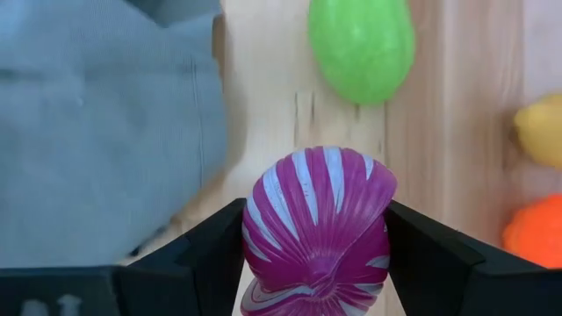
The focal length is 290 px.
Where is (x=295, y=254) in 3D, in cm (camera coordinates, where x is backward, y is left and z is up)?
(-7.2, -0.3, -2.4)

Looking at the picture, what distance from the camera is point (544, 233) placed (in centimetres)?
13.3

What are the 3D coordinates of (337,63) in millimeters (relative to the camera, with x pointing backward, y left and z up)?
(-136, -26, 46)

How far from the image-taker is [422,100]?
162mm

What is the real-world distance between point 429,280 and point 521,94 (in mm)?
146

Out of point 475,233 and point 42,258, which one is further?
point 475,233

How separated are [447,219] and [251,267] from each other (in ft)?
0.42

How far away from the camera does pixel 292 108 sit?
0.17 metres

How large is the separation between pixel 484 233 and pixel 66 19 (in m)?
0.23

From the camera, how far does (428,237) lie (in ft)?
0.23

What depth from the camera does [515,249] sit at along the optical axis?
144mm

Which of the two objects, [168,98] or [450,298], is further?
[168,98]

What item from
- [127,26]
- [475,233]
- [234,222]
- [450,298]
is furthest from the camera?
[475,233]

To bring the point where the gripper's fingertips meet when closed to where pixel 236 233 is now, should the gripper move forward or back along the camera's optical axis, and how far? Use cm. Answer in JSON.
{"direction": "back", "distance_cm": 2.4}

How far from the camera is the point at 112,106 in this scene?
0.430 feet

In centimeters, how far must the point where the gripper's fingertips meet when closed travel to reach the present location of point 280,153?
6.4

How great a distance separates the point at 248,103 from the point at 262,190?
0.332 feet

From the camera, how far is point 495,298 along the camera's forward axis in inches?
1.99

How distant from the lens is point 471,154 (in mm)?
159

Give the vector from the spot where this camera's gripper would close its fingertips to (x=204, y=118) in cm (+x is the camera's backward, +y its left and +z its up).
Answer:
(-3.1, 5.0, 4.0)

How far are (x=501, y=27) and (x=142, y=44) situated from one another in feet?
0.62

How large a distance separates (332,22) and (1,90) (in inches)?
5.81

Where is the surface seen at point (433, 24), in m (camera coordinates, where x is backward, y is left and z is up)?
(-0.162, -0.086, 0.079)

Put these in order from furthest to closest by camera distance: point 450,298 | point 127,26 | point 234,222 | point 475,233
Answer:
point 475,233 → point 127,26 → point 234,222 → point 450,298

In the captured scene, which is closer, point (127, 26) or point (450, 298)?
point (450, 298)

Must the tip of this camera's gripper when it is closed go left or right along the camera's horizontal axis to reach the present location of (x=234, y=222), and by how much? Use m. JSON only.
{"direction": "left", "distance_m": 0.025}

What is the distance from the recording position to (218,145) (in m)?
0.14
